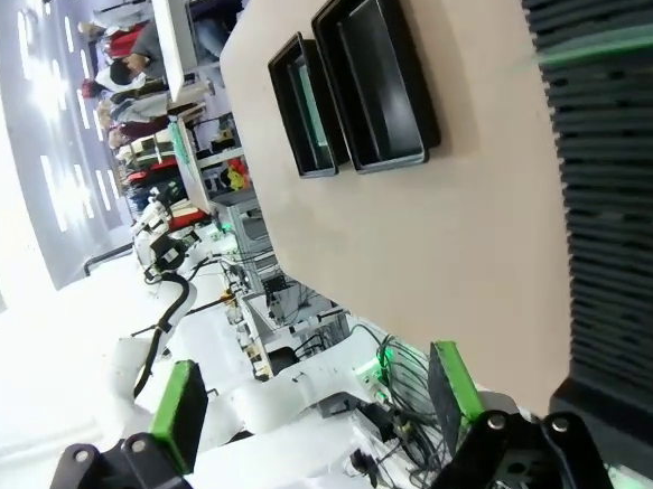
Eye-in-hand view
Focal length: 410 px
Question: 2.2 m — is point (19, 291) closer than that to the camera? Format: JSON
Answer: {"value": false}

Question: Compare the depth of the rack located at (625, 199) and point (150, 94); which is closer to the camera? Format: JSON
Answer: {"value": "rack located at (625, 199)"}

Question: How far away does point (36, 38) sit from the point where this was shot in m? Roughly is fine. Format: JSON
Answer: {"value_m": 4.1}

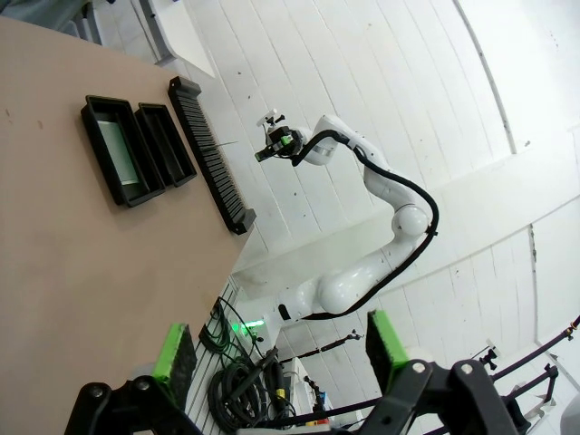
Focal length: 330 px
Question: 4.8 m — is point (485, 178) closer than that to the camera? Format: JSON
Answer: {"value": true}

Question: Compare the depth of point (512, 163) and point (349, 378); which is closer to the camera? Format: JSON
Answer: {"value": "point (512, 163)"}

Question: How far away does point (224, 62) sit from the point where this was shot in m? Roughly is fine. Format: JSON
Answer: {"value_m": 1.9}

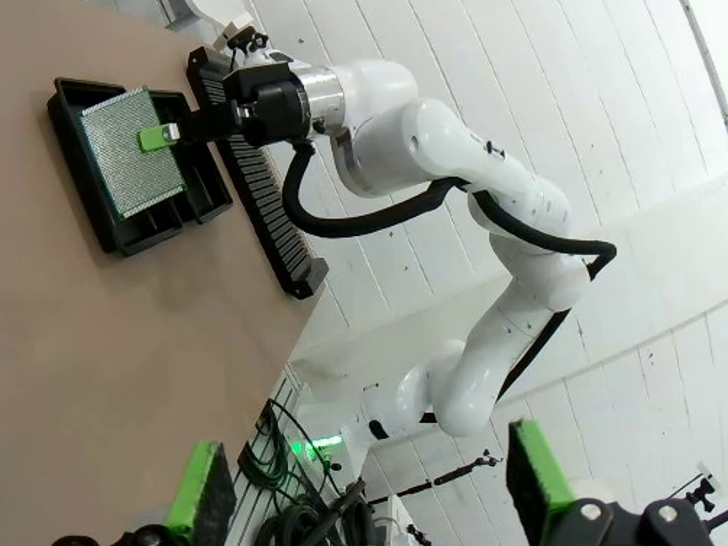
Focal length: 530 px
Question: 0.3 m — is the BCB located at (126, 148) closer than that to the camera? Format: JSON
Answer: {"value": false}

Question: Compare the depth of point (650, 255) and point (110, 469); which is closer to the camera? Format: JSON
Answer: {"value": "point (110, 469)"}

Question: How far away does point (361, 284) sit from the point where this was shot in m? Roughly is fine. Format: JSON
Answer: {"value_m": 2.2}

